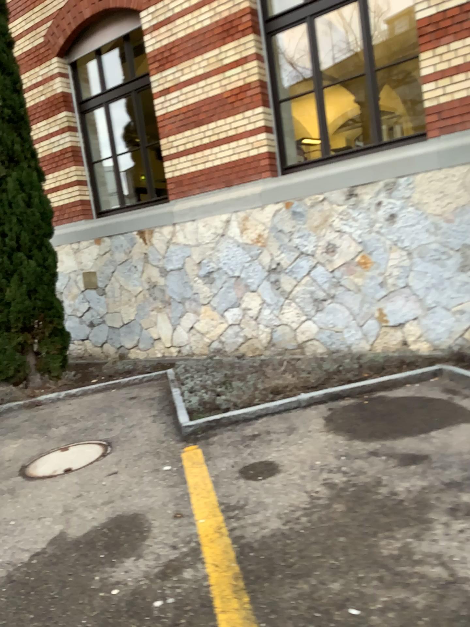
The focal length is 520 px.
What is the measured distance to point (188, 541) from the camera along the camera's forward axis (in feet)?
8.36

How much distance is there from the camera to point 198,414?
14.4 ft

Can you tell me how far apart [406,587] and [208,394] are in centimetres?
273

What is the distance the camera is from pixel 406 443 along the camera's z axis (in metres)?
3.21

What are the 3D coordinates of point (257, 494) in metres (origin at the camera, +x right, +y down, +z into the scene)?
(0.13, 1.06, 2.90)

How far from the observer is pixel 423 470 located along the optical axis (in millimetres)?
2830

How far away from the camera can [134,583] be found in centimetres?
229

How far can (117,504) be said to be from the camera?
10.1ft

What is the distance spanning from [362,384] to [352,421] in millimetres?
778

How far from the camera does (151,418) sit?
15.4 feet

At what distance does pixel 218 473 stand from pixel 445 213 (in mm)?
3119

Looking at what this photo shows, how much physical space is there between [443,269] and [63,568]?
395 centimetres

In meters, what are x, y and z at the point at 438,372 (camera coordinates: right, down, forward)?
(1.79, 0.57, 4.51)

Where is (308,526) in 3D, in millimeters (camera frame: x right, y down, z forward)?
(360, 1062, 2492)

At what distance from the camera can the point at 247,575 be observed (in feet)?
7.25

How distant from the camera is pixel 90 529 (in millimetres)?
2836

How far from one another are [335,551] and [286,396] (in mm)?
2264

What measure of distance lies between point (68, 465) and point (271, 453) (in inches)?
61.5
